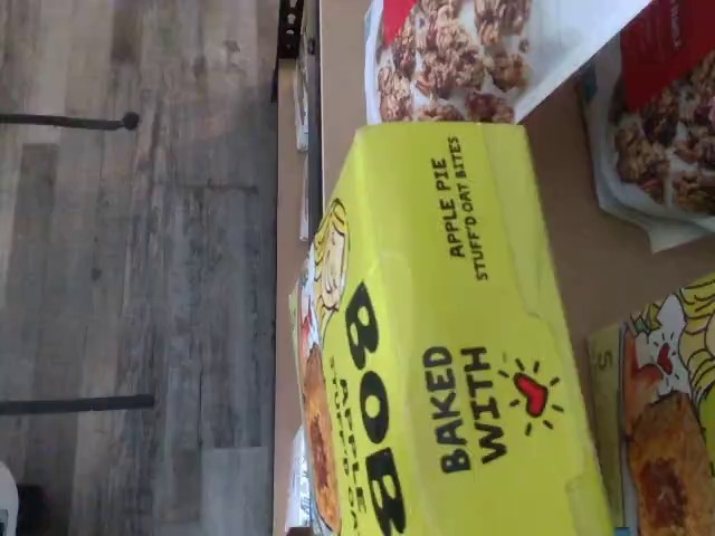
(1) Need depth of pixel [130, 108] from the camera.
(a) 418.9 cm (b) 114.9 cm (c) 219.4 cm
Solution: (b)
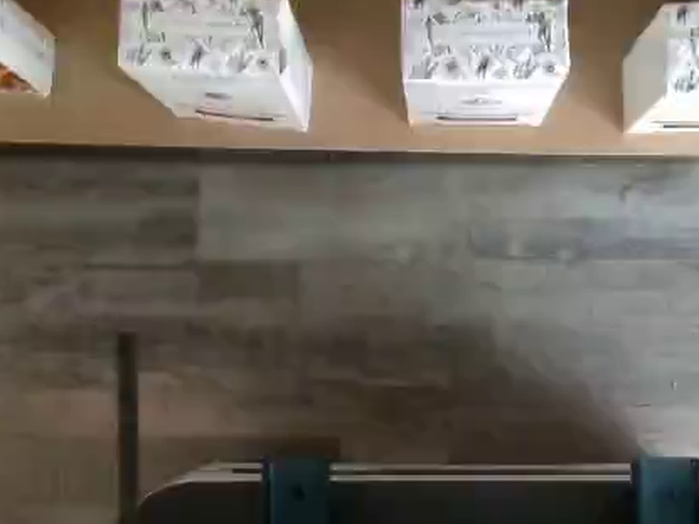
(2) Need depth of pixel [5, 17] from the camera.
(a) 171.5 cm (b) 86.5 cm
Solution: (b)
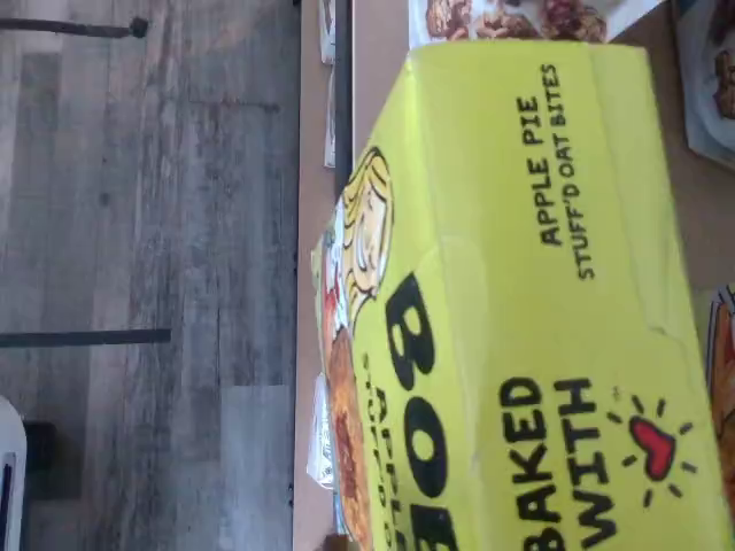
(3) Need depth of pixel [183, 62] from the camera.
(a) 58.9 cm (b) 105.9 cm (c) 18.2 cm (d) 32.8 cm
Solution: (b)
